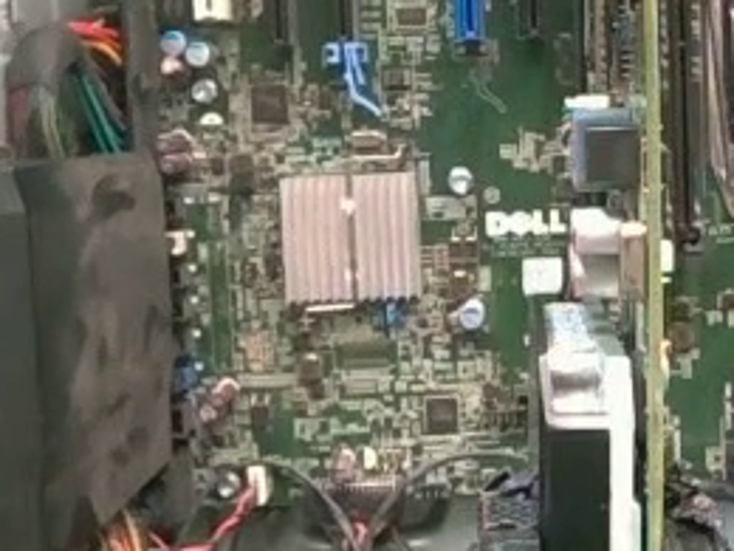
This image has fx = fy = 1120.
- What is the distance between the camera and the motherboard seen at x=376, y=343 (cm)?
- Roughly 38.0 cm.
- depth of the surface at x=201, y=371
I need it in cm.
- The camera is 38.8 cm from the surface at x=201, y=371.
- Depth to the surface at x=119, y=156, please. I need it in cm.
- Estimated at 32.7 cm.
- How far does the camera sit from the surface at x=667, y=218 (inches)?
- Depth: 14.1 in.
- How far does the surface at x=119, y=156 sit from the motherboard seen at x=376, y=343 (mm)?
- It's about 106 mm.
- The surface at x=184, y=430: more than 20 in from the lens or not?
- No
